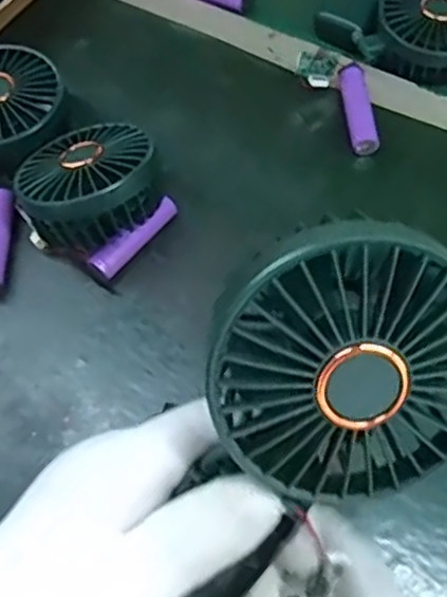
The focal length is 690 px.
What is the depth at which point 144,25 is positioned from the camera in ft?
1.73

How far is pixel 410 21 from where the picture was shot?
1.630ft

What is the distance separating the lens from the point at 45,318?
440 millimetres

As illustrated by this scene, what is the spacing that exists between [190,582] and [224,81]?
1.247 ft

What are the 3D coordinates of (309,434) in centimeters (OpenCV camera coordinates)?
(2.5, 4.0, 20.5)

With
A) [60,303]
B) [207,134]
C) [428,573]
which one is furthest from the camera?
[207,134]

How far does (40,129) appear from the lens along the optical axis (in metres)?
0.46

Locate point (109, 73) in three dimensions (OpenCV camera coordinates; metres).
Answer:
(-0.085, -0.168, 0.518)

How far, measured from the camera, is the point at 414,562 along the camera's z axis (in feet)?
1.19

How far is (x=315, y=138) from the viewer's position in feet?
1.63

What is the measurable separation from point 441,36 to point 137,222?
0.26 m

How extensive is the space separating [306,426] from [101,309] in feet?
0.85

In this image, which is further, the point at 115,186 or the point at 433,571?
the point at 115,186

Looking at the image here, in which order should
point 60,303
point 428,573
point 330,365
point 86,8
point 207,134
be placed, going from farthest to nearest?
point 86,8, point 207,134, point 60,303, point 428,573, point 330,365

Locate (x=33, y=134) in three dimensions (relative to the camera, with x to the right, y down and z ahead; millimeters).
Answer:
(-124, -107, 458)

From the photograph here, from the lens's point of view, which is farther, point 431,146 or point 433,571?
point 431,146

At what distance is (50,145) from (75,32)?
143mm

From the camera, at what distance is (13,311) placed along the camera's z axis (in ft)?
1.47

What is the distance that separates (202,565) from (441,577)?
190mm

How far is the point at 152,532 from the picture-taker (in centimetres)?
22.6

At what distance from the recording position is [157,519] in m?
0.23

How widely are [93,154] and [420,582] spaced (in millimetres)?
303
